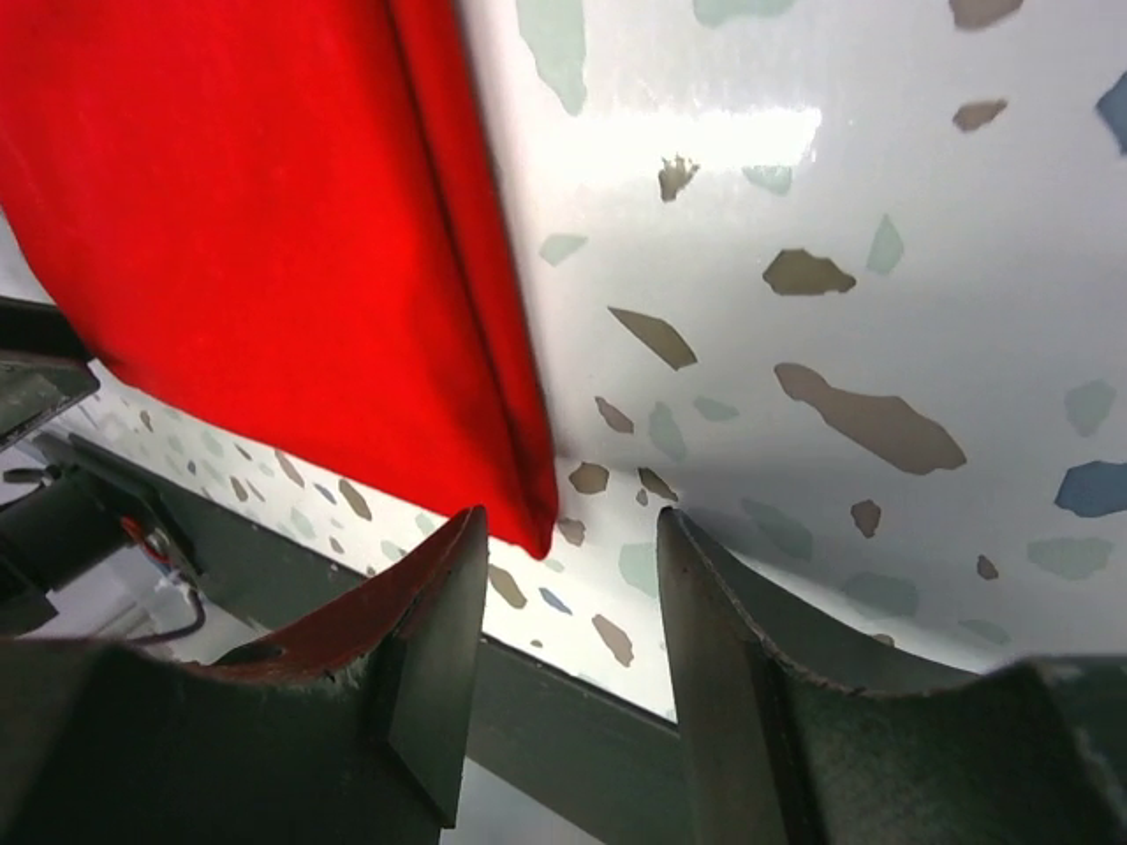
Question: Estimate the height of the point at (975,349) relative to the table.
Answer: About 0.0 cm

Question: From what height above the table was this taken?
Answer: About 9.4 cm

